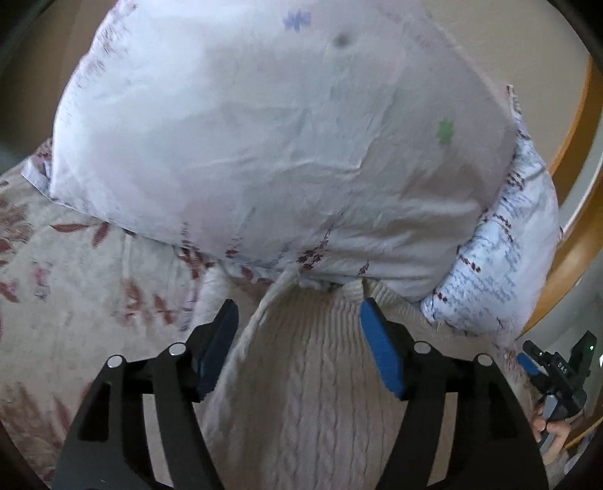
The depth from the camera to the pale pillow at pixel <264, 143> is 12.8 cm.
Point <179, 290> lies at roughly 16.8 cm from the camera.
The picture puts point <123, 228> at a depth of 16.9 cm.
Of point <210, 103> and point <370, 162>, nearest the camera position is point <210, 103>.
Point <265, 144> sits 12.8 cm from the camera.
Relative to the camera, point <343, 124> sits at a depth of 12.8 cm.
